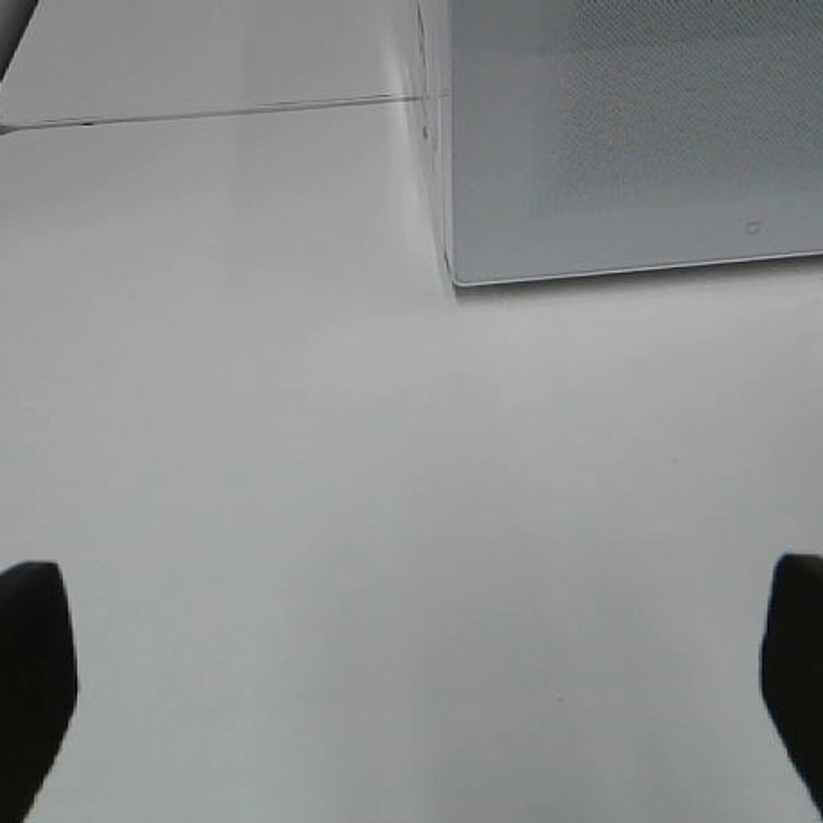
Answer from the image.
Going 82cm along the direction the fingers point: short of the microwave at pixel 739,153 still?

Nope

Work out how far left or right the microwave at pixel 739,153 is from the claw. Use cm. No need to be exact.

17cm right

